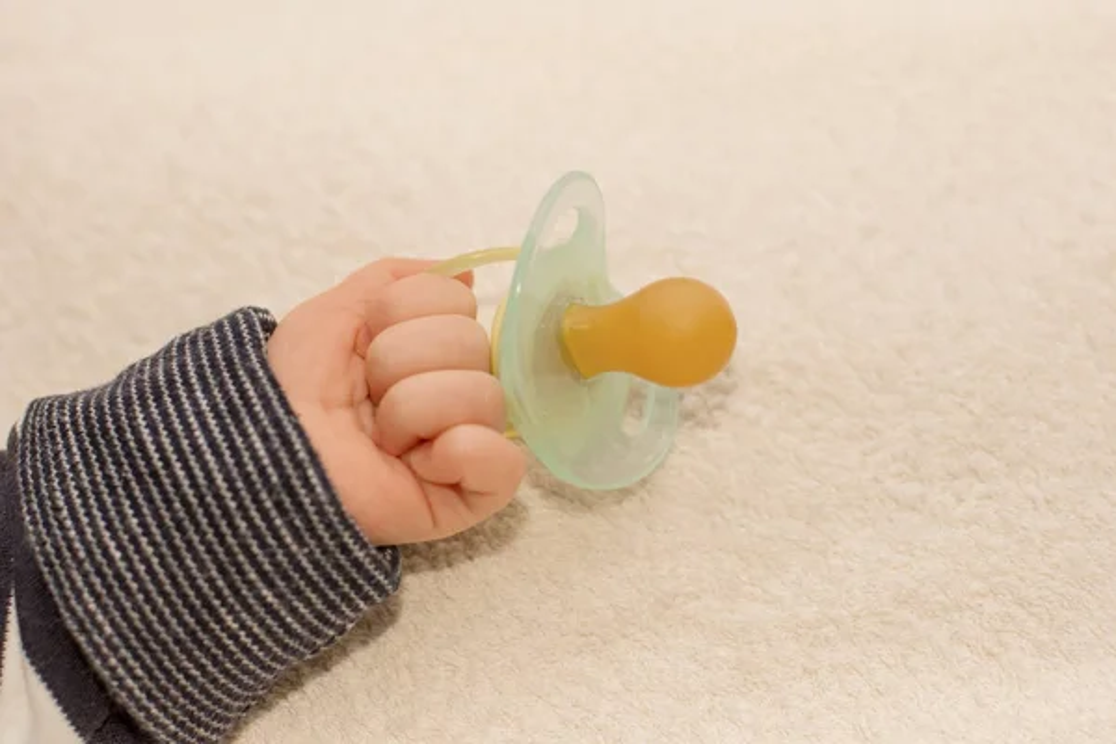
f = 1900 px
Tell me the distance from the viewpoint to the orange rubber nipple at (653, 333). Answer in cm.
Approx. 26.1cm
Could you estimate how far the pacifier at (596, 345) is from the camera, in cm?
Approx. 27.0cm
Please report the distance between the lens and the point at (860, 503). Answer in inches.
Approx. 11.8in
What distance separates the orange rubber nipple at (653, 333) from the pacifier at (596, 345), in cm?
Approx. 1.2cm
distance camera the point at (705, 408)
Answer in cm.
Approx. 30.6cm
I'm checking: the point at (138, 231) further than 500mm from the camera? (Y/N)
N
